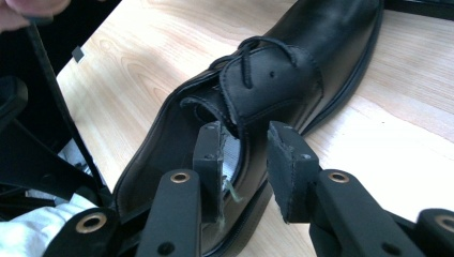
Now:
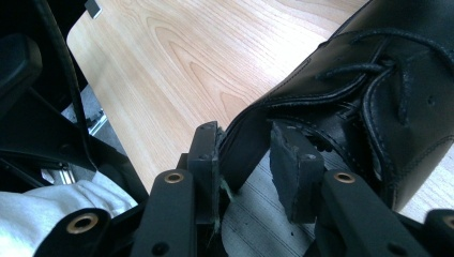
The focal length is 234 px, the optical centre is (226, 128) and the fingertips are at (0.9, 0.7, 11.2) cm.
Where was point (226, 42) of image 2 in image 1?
[181, 69]
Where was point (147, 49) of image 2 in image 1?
[120, 82]
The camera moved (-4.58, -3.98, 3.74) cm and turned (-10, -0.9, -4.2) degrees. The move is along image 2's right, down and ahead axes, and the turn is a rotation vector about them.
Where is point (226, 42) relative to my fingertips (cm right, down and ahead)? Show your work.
In image 1: (181, 69)
Lens distortion: small
Without the rotation = (181, 69) rotated by (10, 0.9, 4.2) degrees = (188, 20)
Disparity in x = 188 - 226 = -38 px
Pixels from centre = 188 - 226 = -38 px
Depth = (focal length · move right - pixels from centre · move ahead) / disparity = (234 · (-4.58) - (-38) · 3.74) / (-38) = (-1071.72 - (-142.12)) / (-38) = -929.6 / (-38) = 24.5 cm
Right of the camera = (x - centre x) · depth / focal length = (226 - 226) · 24.5 / 234 = 0.0 cm
Down from the camera = (y - centre y) · depth / focal length = (42 - 128) · 24.5 / 234 = -9.0 cm
Offset = (right, down, depth) - fingertips = (0.0, -9.0, 24.5) - (0.9, 0.7, 11.2) = (-0.9, -9.7, 13.3) cm
Would closing now pinch that exact spot? no
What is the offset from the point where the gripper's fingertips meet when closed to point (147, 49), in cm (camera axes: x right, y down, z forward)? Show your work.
In image 1: (120, 82)
Lens distortion: small
Without the rotation = (120, 82) rotated by (10, 0.9, 4.2) degrees = (124, 30)
Disparity in x = 124 - 147 = -23 px
Pixels from centre = 124 - 226 = -102 px
Depth = (focal length · move right - pixels from centre · move ahead) / disparity = (234 · (-4.58) - (-102) · 3.74) / (-23) = (-1071.72 - (-381.48)) / (-23) = -690.24 / (-23) = 30.0 cm
Right of the camera = (x - centre x) · depth / focal length = (147 - 226) · 30.0 / 234 = -10.1 cm
Down from the camera = (y - centre y) · depth / focal length = (49 - 128) · 30.0 / 234 = -10.1 cm
Offset = (right, down, depth) - fingertips = (-10.1, -10.1, 30.0) - (0.9, 0.7, 11.2) = (-11.0, -10.8, 18.8) cm
Would closing now pinch that exact spot? no
